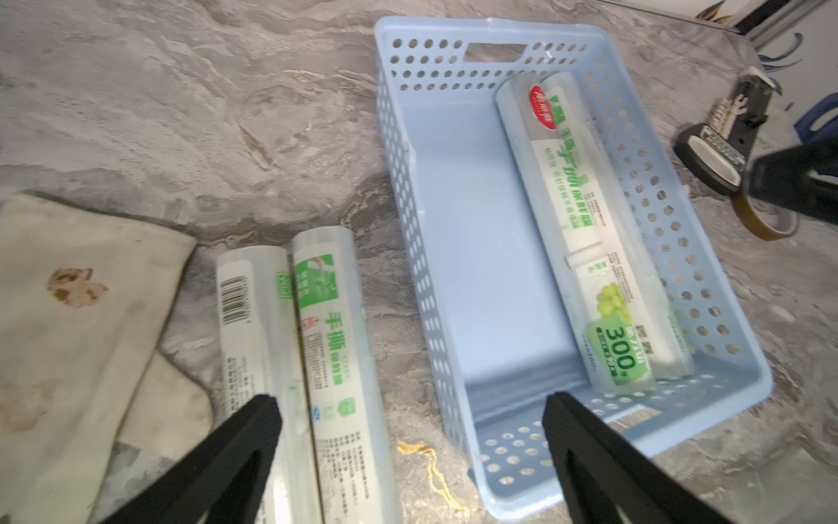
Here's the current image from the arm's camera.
(1) Measure the sideways offset of the basket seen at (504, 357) from the jaws. Use m.
Solution: Right: 0.084 m
(2) How far to the side of the end effector does the stained white cloth seen at (91, 270) lie, in m?
Solution: Left: 0.229 m
(3) What depth would a depth sensor at the camera report for the stained white cloth seen at (91, 270), in m?
Solution: 0.208 m
(4) Along the gripper's pointing direction, would the basket lie beyond a 0.3 m advance? (yes/no)
Solution: No
